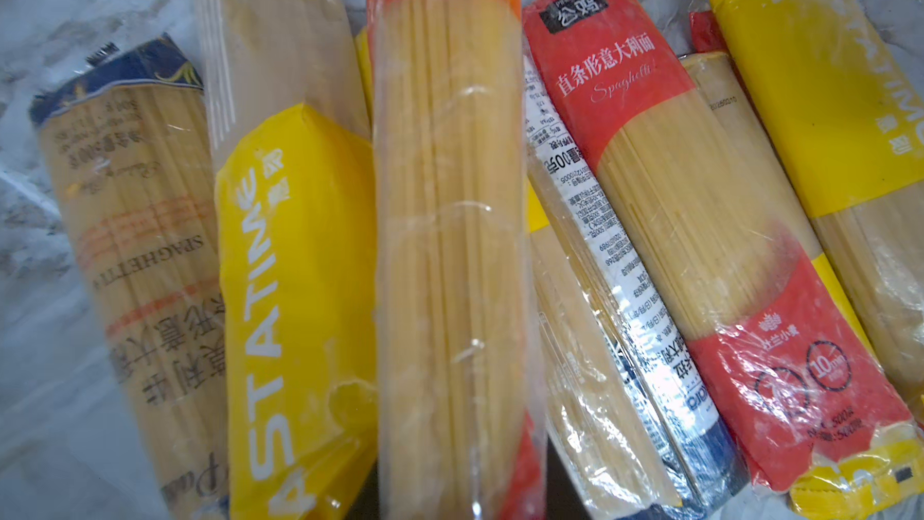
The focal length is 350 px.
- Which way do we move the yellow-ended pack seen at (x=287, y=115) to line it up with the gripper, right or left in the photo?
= right
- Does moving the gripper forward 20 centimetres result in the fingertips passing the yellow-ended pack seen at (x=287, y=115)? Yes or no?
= Yes.
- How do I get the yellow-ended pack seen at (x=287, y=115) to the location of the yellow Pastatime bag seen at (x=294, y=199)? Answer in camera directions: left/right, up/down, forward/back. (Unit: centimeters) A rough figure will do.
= 1 to the right; 3 down; 1 back
